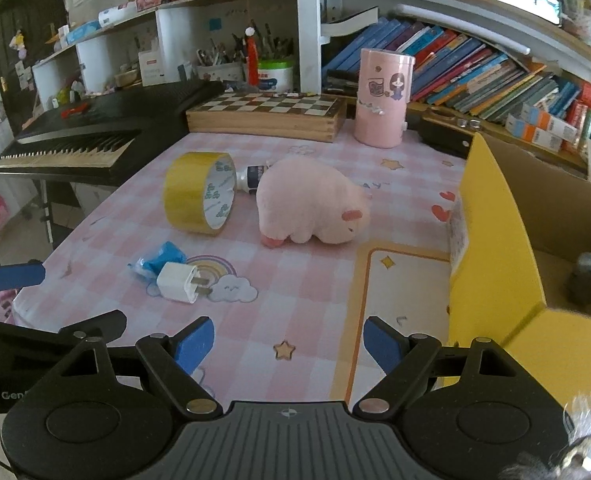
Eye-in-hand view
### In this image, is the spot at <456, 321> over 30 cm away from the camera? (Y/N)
N

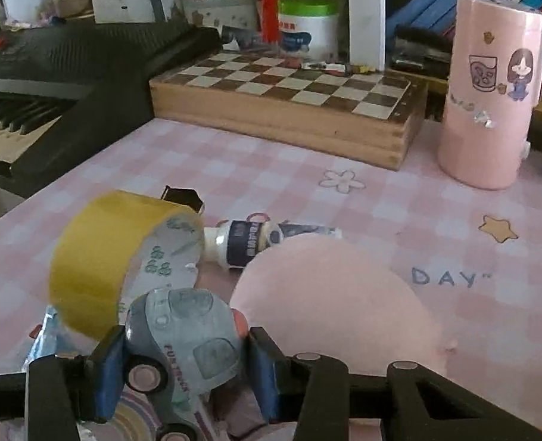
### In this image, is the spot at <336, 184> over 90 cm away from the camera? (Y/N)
N

